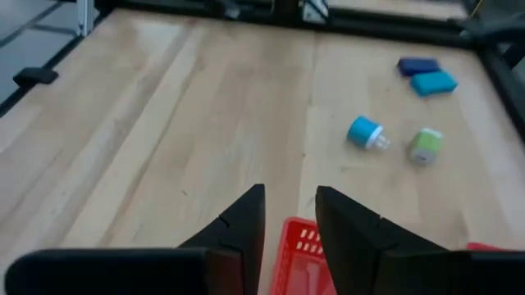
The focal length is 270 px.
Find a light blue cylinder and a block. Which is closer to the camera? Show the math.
Light blue cylinder: pixel (363, 127), depth ≈ 33.4 cm
Block: pixel (431, 83), depth ≈ 41.1 cm
Depths: 33.4 < 41.1
Closer to the camera: light blue cylinder
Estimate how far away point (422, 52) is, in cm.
48.3
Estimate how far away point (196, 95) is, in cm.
39.8
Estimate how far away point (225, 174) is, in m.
0.319
